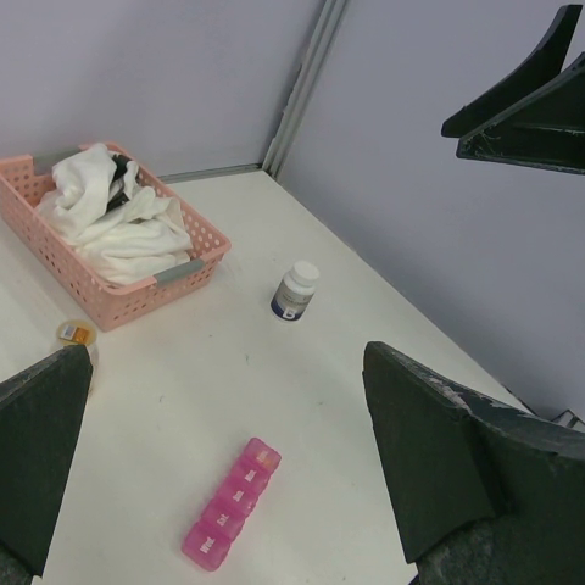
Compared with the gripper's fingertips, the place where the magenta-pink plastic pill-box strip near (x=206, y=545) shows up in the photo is lower.
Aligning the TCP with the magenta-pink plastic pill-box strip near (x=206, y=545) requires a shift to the left.
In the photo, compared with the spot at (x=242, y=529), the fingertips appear higher.
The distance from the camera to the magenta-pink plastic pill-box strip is 43 cm.
